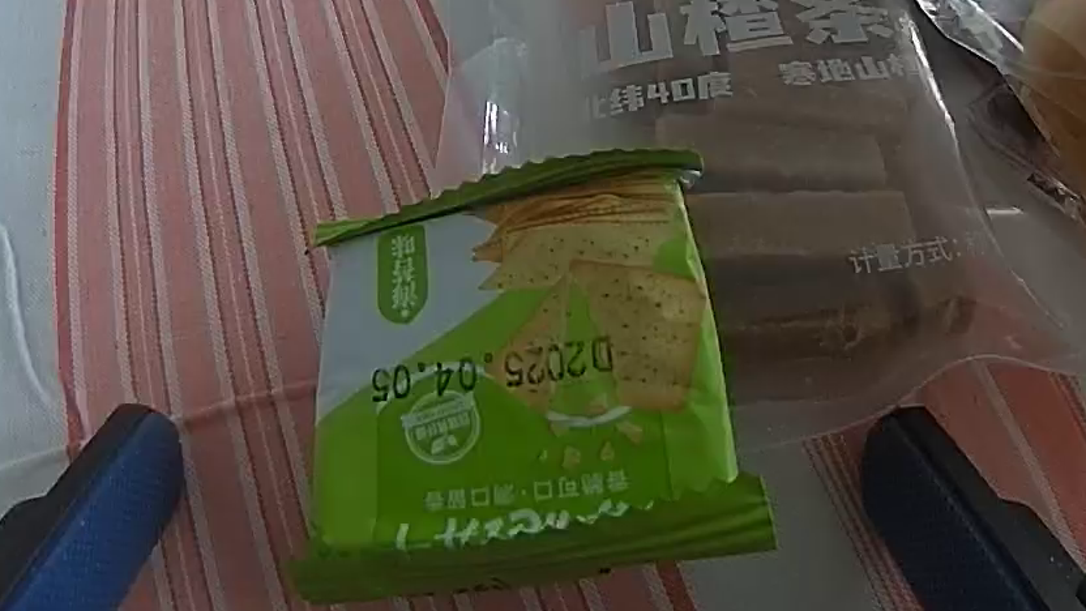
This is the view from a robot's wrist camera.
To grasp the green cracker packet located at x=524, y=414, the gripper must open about 51 mm.
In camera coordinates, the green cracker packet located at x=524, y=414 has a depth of 94 mm.
